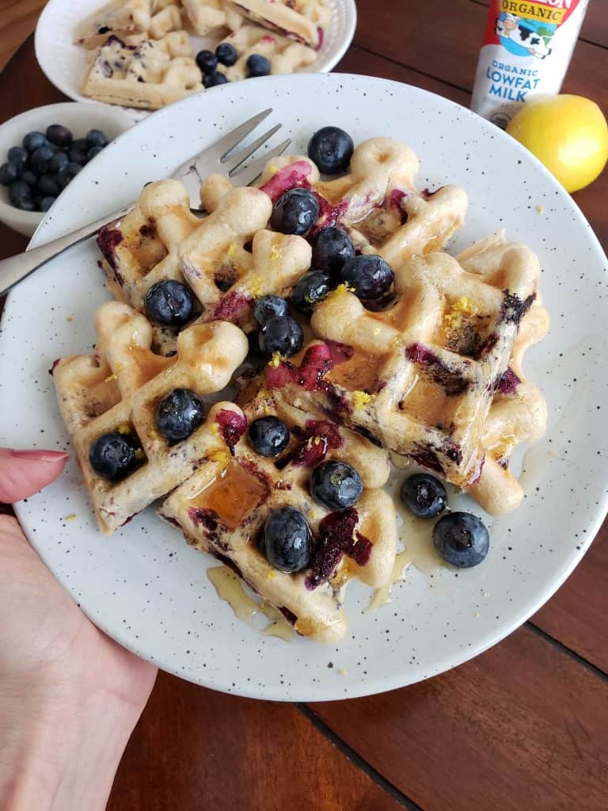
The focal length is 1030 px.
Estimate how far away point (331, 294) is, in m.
0.343
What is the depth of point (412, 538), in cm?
34.6
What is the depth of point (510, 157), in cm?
38.6
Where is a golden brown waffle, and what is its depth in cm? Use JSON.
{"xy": [416, 359], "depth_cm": 33.1}
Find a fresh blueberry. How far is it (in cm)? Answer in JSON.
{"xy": [287, 540], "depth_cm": 31.7}
